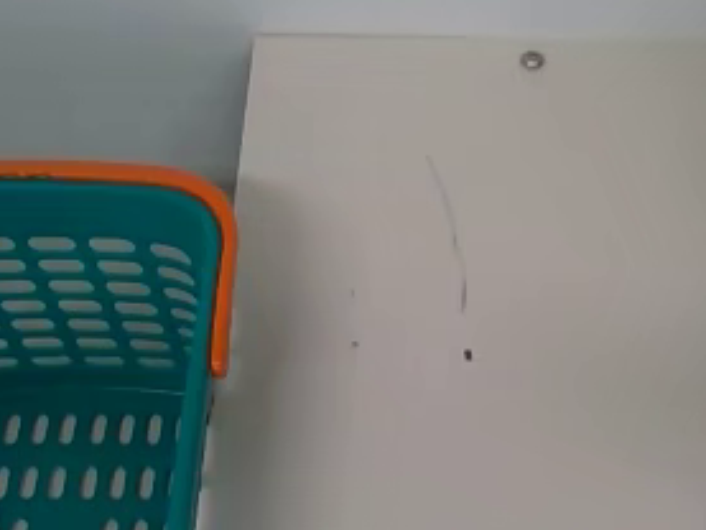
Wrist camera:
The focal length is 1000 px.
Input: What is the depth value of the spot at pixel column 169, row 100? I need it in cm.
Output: 69 cm
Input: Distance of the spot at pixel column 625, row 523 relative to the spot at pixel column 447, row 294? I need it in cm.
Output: 15 cm
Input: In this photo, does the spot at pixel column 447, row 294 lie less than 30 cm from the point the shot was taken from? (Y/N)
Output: N
